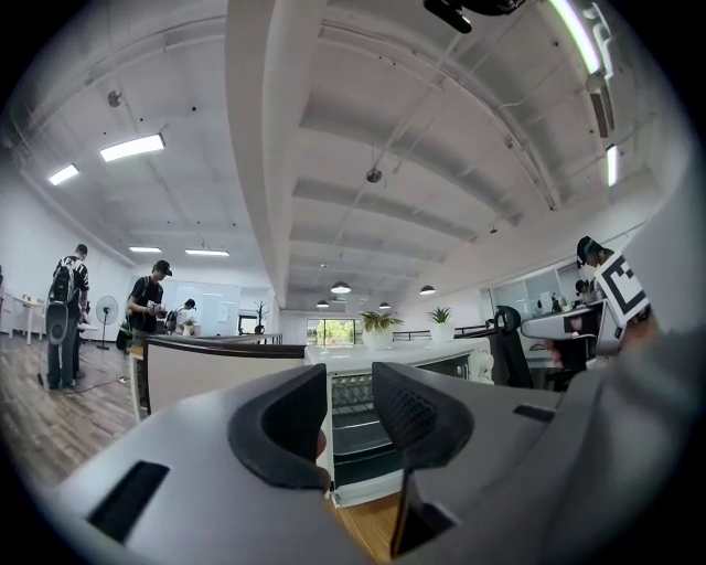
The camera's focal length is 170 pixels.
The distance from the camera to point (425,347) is 0.301 meters.
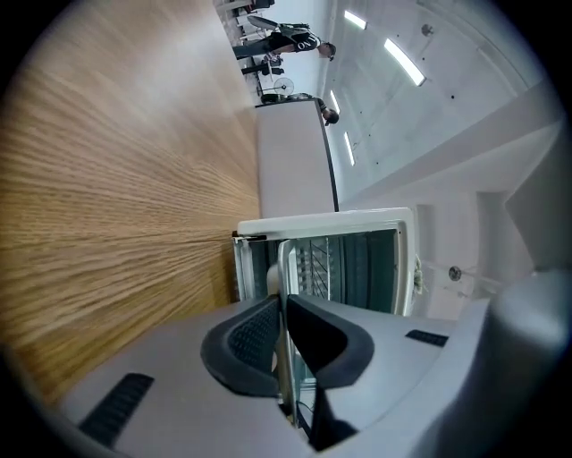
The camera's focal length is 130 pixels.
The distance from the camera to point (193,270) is 0.110 meters.
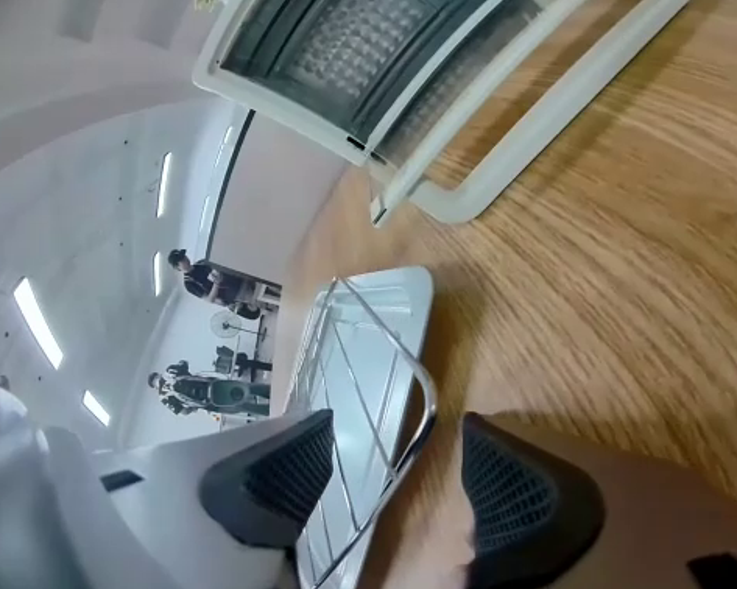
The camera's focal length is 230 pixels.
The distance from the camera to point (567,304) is 0.074 meters.
